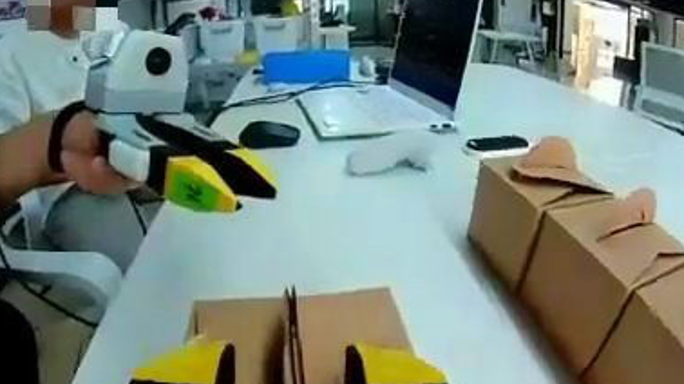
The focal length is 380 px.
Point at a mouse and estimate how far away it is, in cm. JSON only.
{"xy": [268, 133], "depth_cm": 60.9}
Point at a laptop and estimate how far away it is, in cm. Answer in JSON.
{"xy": [433, 48], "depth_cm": 70.1}
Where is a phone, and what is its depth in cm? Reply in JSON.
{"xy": [498, 144], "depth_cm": 54.5}
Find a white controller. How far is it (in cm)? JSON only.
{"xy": [393, 156], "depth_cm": 49.1}
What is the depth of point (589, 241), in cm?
18.3
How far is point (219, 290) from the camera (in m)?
0.30
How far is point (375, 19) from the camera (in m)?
5.49
